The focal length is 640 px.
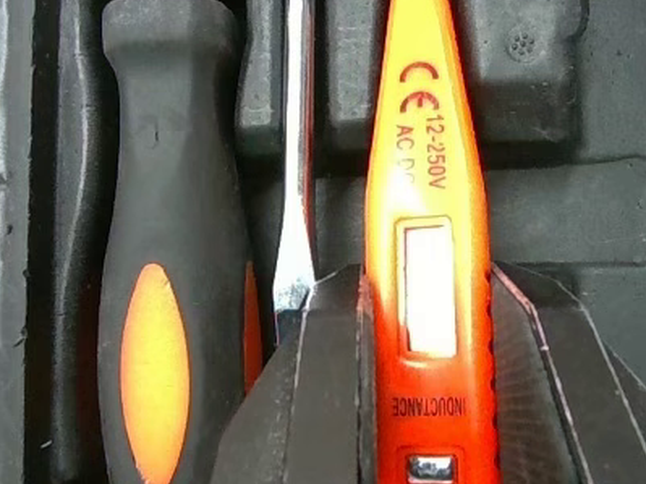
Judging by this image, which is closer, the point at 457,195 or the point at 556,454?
the point at 556,454

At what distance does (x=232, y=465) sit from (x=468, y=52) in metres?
0.066

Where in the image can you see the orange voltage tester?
(423, 156)

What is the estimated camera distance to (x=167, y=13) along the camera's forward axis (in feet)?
0.334

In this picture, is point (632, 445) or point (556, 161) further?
point (556, 161)

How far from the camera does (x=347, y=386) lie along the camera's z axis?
0.068 m

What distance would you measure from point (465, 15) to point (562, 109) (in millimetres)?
21

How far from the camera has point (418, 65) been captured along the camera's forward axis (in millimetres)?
95

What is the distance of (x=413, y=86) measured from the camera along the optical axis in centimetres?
9.4

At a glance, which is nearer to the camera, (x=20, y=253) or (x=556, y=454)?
(x=556, y=454)

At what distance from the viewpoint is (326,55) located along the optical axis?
0.107 m

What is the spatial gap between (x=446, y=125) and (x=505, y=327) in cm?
3.1

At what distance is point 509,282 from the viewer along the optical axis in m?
0.087

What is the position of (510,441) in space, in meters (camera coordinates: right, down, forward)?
(0.024, 0.025, 0.079)

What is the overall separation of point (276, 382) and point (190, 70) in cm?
5.4

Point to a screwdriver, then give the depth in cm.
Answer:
[165, 381], 9.4 cm

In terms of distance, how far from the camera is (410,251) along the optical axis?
9.1 centimetres

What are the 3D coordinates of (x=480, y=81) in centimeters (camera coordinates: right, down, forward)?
(2.3, -2.4, 9.3)

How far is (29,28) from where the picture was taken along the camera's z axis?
10.6 cm
